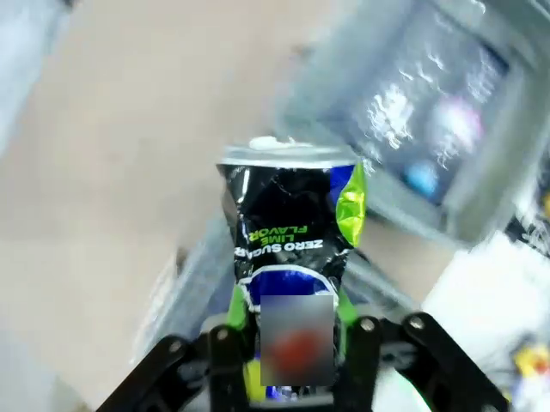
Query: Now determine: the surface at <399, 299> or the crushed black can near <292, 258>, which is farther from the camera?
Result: surface at <399, 299>
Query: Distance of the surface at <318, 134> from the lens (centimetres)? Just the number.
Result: 30
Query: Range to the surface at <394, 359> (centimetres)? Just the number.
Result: 10
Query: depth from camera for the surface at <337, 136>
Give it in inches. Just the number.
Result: 12
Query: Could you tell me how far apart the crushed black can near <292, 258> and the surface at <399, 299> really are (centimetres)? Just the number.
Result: 19
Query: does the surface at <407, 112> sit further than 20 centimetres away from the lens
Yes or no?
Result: yes
